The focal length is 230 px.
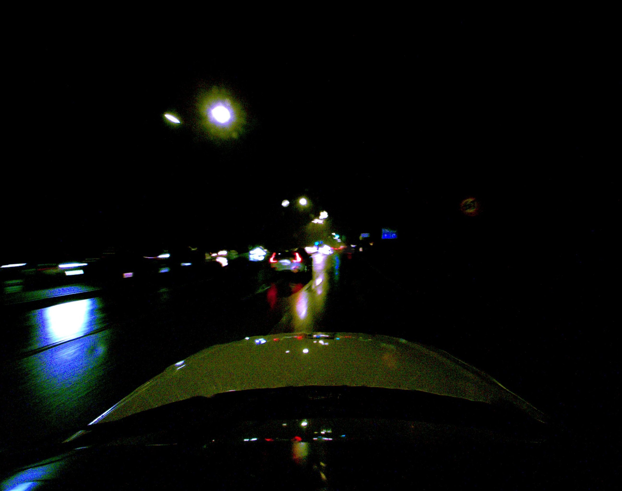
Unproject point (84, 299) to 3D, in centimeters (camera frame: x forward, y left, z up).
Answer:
(669, 665, -156)

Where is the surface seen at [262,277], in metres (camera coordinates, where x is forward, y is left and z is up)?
(11.41, 2.58, -1.61)

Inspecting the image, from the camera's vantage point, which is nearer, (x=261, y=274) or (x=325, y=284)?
(x=325, y=284)

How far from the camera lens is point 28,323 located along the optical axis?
4685 millimetres

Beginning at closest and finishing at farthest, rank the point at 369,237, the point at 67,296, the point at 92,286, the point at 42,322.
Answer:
the point at 42,322 < the point at 67,296 < the point at 92,286 < the point at 369,237

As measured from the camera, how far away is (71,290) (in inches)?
286

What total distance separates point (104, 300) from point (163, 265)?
45.3ft

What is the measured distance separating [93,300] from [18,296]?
1894 mm

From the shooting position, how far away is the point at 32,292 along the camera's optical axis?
22.3 feet

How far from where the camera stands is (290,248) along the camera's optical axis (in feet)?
39.6

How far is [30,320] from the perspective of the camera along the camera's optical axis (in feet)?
15.7

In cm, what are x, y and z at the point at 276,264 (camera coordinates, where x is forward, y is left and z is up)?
(1121, 190, -96)

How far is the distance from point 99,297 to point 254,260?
15815 mm

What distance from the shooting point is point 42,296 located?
6441 millimetres

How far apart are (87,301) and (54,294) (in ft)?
4.19

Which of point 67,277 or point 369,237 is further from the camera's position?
point 369,237

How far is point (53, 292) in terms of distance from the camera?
22.8ft

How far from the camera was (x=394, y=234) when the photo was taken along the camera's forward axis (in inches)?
707

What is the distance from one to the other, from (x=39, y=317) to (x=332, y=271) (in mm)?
12174

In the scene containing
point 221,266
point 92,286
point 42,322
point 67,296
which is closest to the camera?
point 42,322

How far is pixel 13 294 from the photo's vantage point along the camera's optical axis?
21.6ft

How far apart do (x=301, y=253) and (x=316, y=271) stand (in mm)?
3668

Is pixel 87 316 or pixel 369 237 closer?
pixel 87 316
